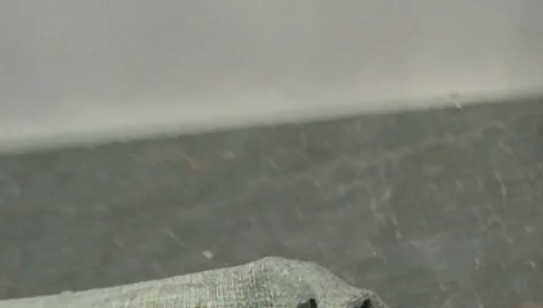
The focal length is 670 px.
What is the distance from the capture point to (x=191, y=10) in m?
0.501

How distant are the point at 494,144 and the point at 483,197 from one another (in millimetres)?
49

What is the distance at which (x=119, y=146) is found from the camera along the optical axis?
55.7 cm

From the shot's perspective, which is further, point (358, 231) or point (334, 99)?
point (334, 99)

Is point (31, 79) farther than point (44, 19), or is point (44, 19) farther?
point (31, 79)

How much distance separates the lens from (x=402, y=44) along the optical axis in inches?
19.48

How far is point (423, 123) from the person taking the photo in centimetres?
49.2

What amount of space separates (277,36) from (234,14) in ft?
0.112

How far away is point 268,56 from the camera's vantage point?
20.44 inches

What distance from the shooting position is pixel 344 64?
51.4 cm

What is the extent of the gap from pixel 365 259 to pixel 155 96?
0.235 meters

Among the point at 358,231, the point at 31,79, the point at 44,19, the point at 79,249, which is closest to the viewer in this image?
the point at 358,231

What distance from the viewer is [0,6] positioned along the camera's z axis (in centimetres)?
52.1

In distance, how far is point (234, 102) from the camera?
1.796 ft

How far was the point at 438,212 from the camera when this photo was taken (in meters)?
0.430

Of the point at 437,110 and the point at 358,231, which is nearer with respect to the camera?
the point at 358,231

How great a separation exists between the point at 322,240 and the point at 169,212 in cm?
11.9

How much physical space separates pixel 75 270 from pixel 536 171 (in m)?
0.322

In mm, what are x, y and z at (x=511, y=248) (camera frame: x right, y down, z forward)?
(148, 58, 397)

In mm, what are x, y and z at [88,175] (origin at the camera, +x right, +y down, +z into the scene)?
(-140, 18, 539)

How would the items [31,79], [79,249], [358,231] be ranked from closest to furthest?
[358,231], [79,249], [31,79]

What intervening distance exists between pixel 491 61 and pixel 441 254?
0.167 m

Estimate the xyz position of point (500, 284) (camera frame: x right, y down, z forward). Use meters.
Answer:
(0.136, 0.077, 0.381)
